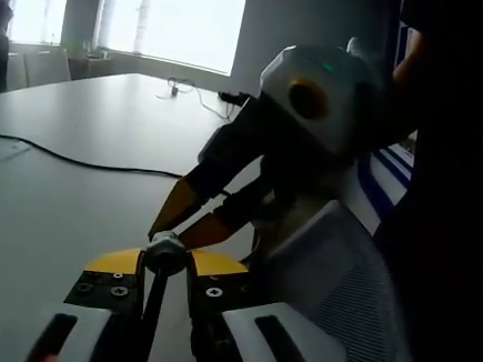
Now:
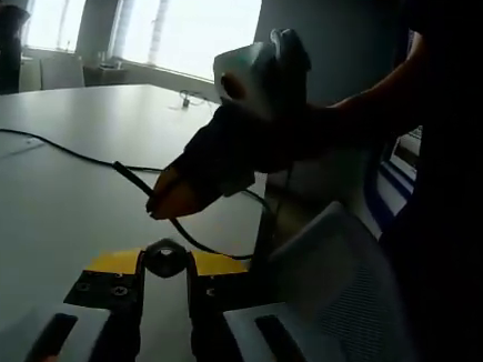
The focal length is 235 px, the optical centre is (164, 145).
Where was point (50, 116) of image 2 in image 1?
[38, 115]
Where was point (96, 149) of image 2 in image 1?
[85, 147]
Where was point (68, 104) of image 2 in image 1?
[55, 101]
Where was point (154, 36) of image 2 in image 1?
[140, 23]
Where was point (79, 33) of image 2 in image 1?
[63, 25]
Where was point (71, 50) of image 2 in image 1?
[56, 43]
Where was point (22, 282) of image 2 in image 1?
[21, 300]
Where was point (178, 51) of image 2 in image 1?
[164, 38]
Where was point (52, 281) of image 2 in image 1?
[50, 296]
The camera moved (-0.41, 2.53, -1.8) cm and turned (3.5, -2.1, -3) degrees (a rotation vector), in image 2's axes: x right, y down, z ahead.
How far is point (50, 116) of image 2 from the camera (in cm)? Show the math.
Same point in image 1: (38, 115)
Lens distortion: too large to triangulate
Depth ≈ 82.4 cm
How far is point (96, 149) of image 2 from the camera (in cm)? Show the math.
Same point in image 1: (85, 147)
Lens distortion: small
With the camera's turn undone = (85, 147) rotated by (-3.5, 2.1, 3) degrees = (94, 157)
Disparity in y = 157 - 149 = 8 px, too small to triangulate
Depth ≈ 63.9 cm
